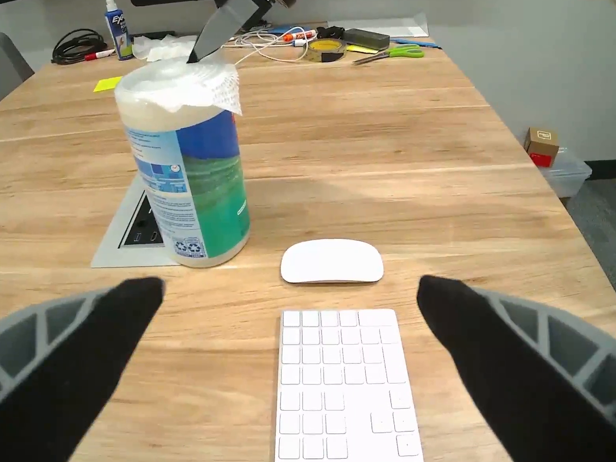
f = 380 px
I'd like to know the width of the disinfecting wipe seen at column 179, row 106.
10.0 cm
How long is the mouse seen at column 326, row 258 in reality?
11.2 cm
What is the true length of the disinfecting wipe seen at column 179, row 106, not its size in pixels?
22.5 cm
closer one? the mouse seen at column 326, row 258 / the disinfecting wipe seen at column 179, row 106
the disinfecting wipe
